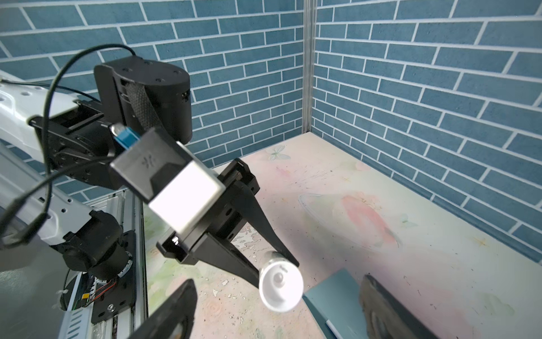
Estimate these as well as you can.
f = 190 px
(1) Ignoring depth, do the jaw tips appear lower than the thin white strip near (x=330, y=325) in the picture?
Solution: no
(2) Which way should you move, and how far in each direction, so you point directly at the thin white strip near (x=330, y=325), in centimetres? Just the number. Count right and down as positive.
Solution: [+9.9, +28.0]
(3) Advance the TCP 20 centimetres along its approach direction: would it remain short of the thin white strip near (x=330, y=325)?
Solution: no
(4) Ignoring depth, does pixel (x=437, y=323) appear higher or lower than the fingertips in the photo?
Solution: lower
